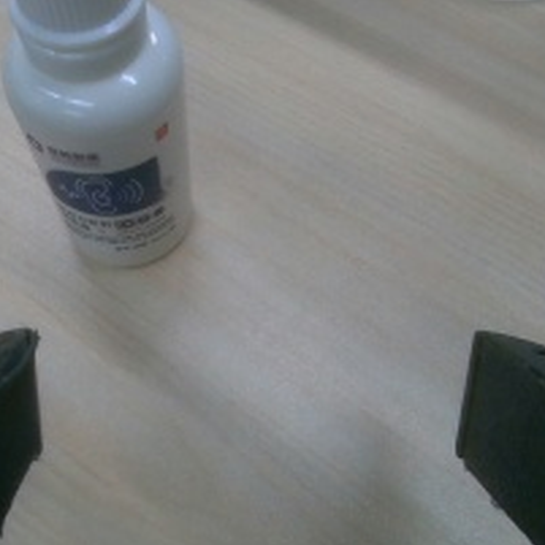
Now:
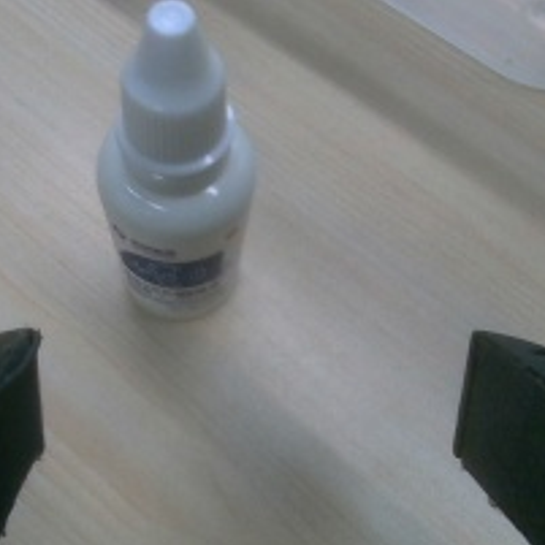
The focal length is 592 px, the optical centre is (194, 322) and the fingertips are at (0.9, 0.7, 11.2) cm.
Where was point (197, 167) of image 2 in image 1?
[101, 34]
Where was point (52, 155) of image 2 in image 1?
out of view
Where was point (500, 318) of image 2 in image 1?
[488, 235]
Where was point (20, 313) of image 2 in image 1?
out of view
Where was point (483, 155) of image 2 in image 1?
[451, 71]
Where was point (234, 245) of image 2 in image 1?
[171, 153]
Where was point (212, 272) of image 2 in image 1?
[152, 191]
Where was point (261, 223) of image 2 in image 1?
[212, 157]
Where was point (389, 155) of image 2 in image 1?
[348, 79]
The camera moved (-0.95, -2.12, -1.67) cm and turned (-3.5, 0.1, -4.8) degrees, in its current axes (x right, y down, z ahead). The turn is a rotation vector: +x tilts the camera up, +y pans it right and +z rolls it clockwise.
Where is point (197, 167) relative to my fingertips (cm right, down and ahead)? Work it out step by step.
In image 1: (101, 34)
Lens distortion: small
With the camera's turn undone = (101, 34) rotated by (3.5, -0.1, 4.8) degrees = (124, -19)
Parallax in y = -19 - 167 = -186 px
Pixels from centre = -19 - 322 = -341 px
Depth = (focal length · move down - pixels from centre · move ahead) / parallax = (592 · (-2.12) - (-341) · (-1.67)) / (-186) = (-1255.04 - 569.47) / (-186) = -1824.51 / (-186) = 9.8 cm
Right of the camera = (x - centre x) · depth / focal length = (197 - 194) · 9.8 / 592 = 0.0 cm
Down from the camera = (y - centre y) · depth / focal length = (167 - 322) · 9.8 / 592 = -2.6 cm
From the fingertips = (right, down, depth) - fingertips = (0.0, -2.6, 9.8) - (0.9, 0.7, 11.2) = (-0.9, -3.3, -1.4) cm
Between the fingers? no
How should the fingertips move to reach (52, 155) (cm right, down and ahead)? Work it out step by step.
In image 1: out of view, so can't triangulate
Depth ≈ 16.4 cm
Right of the camera = (x - centre x) · depth / focal length = (52 - 194) · 16.4 / 592 = -3.9 cm
Down from the camera = (y - centre y) · depth / focal length = (155 - 322) · 16.4 / 592 = -4.6 cm
From the fingertips = (right, down, depth) - fingertips = (-3.9, -4.6, 16.4) - (0.9, 0.7, 11.2) = (-4.8, -5.3, 5.2) cm
Between the fingers? no
